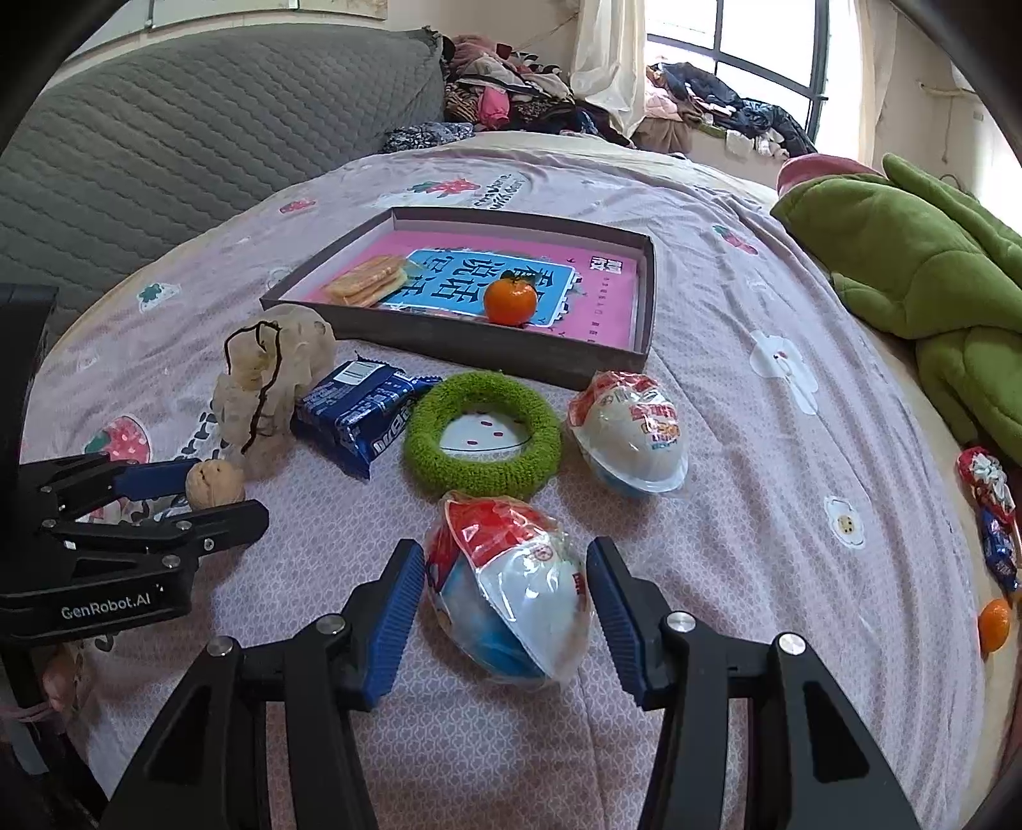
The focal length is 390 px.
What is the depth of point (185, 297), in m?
0.330
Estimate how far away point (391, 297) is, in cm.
30.4
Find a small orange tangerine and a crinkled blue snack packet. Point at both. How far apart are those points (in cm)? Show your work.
Small orange tangerine: pixel (509, 302), depth ≈ 25.6 cm
Crinkled blue snack packet: pixel (360, 415), depth ≈ 17.2 cm
Difference in the image plane ≈ 10.9 cm
Depth difference = 25.6 - 17.2 = 8.4 cm
Total distance = √(difference in the image plane² + depth difference²) = √(10.9² + 8.4²) = 13.8 cm
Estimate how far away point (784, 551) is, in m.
0.150
